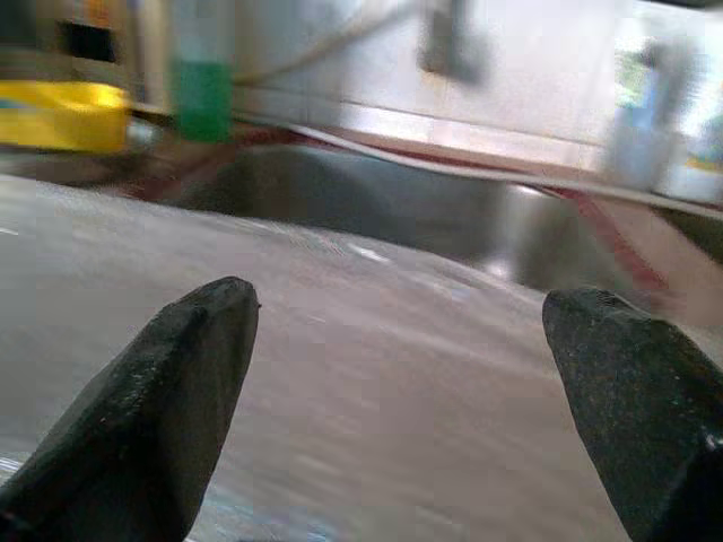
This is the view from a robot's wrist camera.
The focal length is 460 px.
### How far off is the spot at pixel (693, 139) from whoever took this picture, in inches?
20.9

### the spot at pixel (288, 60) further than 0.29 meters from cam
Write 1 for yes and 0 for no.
1

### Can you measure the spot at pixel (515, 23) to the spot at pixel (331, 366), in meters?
0.559

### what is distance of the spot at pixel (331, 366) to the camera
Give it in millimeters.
183

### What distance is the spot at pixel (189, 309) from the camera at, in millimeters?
77

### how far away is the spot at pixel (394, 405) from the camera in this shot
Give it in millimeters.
170

